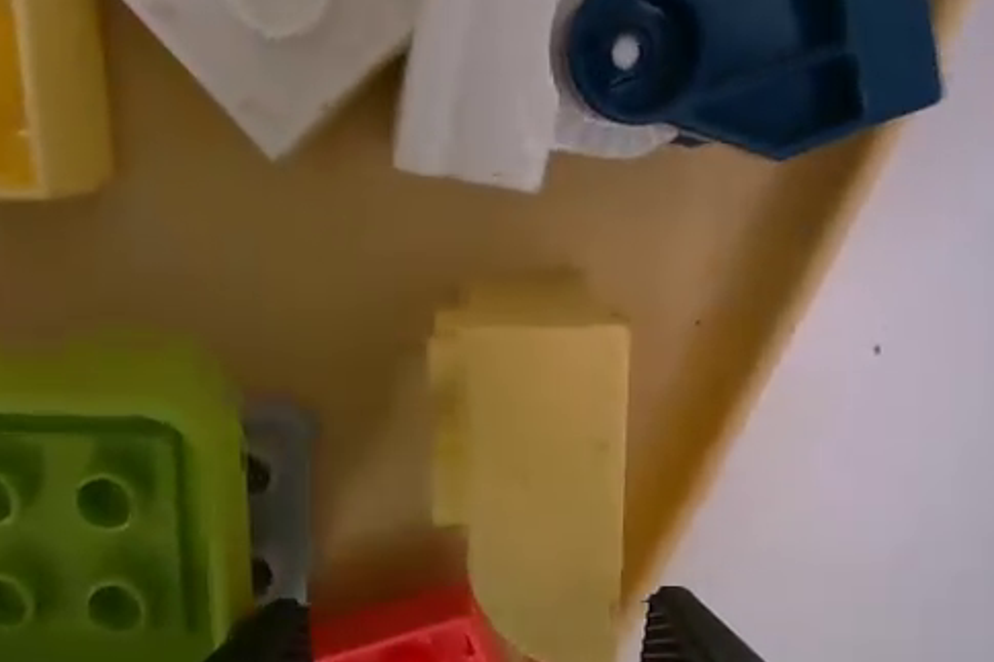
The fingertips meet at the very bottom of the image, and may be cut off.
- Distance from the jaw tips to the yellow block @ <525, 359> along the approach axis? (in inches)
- The yellow block @ <525, 359> is 0.5 inches ahead.
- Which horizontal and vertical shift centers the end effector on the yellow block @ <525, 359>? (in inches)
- Slide 0.2 inches to the right and 1.2 inches up.
